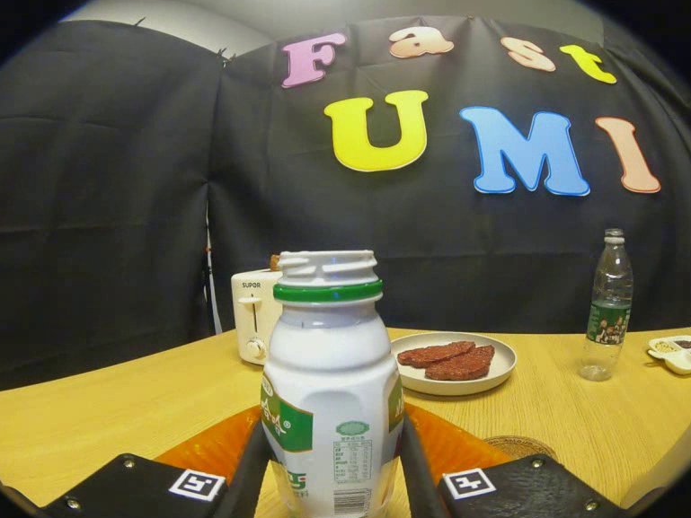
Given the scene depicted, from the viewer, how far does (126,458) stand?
51 millimetres

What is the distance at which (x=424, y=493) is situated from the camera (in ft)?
0.188

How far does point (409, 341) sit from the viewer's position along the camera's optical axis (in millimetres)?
417

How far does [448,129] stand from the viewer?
0.715 metres

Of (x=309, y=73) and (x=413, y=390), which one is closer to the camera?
(x=413, y=390)

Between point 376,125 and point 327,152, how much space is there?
17.3cm

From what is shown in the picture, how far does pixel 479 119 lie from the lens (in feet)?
2.228

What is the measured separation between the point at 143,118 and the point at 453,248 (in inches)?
39.42

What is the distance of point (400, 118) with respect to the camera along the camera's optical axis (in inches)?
30.20

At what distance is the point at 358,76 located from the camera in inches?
32.22

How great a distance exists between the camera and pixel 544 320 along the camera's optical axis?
611 mm

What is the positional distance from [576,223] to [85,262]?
4.044 feet

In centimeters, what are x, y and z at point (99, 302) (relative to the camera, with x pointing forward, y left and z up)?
(54.0, 61.6, -10.3)

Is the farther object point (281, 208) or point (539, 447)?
point (281, 208)

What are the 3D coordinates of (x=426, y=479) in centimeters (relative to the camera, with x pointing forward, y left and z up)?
(6.3, -2.6, -7.6)

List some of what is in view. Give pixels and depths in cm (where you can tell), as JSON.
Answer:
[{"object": "small divided sauce dish", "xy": [684, 354]}, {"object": "clear water bottle", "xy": [607, 311]}, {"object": "wooden table", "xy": [115, 414], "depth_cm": 20.0}, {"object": "white toaster", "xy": [252, 315], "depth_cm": 37.2}, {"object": "plate", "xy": [465, 380], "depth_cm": 29.5}, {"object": "white juice bottle", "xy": [331, 387], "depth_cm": 8.4}]

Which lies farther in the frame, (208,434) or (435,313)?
(435,313)

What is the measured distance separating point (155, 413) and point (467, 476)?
0.314 meters
